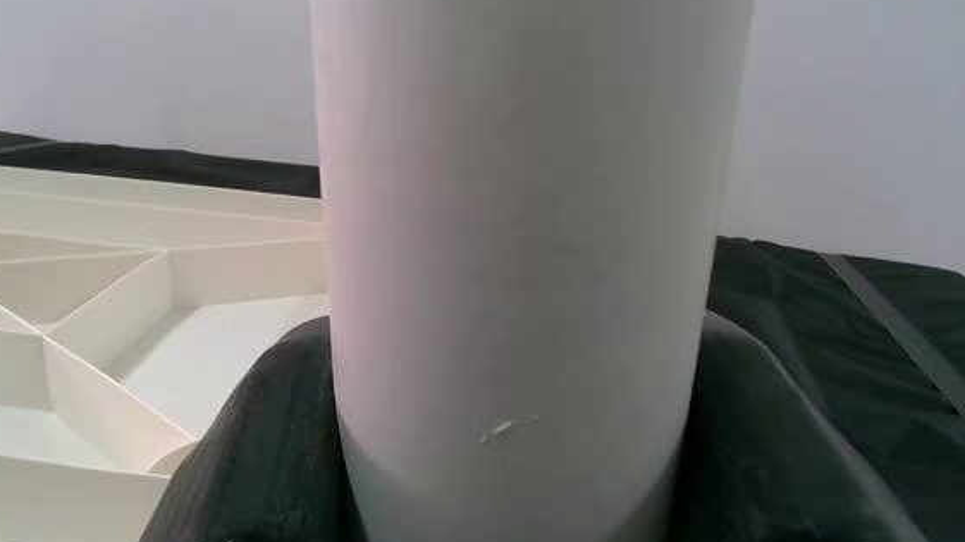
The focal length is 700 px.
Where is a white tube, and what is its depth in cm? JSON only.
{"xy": [528, 26], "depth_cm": 5.2}
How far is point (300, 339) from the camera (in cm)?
7.4
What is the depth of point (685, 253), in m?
0.058
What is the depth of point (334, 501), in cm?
6.5
